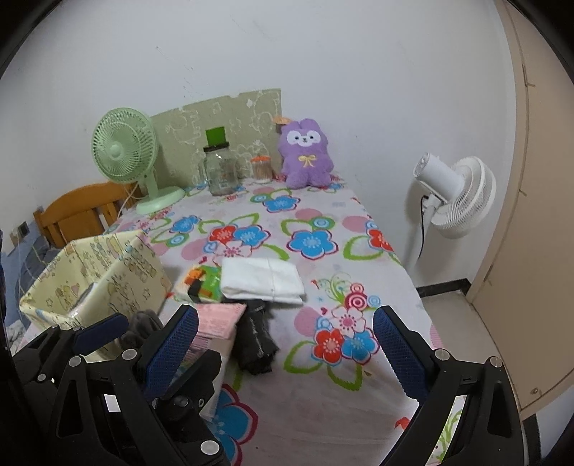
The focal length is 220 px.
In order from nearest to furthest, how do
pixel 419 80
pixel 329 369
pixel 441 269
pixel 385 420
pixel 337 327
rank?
pixel 385 420
pixel 329 369
pixel 337 327
pixel 419 80
pixel 441 269

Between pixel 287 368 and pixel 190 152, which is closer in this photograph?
pixel 287 368

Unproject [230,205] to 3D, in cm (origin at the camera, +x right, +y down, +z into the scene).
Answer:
(-13.1, -9.4, 50.8)

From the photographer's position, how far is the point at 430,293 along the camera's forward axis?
3.413ft

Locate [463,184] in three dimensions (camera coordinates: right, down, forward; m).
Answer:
(0.526, -0.179, 0.476)

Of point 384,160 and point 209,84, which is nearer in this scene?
point 209,84

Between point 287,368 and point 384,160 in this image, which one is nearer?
point 287,368

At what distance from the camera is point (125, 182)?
1.553 feet

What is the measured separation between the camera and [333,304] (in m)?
0.243

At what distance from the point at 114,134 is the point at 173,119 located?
243mm

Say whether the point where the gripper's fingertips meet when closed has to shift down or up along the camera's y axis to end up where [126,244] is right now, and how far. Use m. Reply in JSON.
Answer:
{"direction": "up", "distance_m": 0.038}

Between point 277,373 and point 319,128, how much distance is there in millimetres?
603

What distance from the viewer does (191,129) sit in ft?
1.937

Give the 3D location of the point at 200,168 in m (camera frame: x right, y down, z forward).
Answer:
(-0.281, -0.255, 0.666)

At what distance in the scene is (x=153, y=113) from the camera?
0.540 metres

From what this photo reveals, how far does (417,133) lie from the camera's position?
0.588m

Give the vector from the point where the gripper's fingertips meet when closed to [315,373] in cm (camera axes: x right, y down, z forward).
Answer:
(2.7, 8.0, 4.7)

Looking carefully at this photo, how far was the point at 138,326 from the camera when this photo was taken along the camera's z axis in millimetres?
166

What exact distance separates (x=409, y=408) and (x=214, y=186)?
603 mm

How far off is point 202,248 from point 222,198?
0.767 feet

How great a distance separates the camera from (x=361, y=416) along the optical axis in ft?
0.439

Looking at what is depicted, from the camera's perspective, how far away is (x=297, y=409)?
0.148 metres

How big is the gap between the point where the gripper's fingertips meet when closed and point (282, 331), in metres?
0.105

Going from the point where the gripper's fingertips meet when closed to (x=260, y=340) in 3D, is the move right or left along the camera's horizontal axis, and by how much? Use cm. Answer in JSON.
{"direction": "left", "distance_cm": 2.3}

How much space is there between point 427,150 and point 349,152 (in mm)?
304

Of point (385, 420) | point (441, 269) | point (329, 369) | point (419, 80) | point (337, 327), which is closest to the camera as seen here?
point (385, 420)

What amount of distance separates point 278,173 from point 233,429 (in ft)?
2.188
